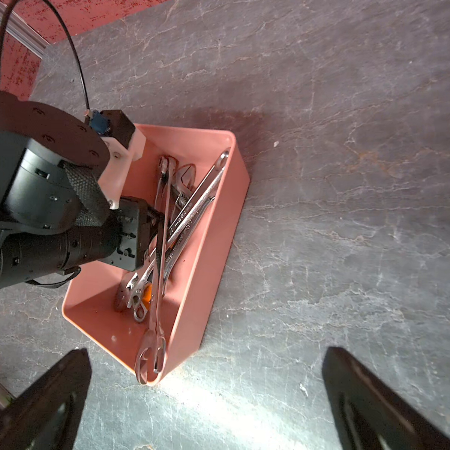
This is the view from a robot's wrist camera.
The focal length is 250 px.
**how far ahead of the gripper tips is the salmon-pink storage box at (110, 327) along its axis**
15.2 cm

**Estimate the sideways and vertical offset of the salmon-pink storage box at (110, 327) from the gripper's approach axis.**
11.0 cm to the left and 15.0 cm down

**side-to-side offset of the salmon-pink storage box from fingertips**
11.0 cm to the left

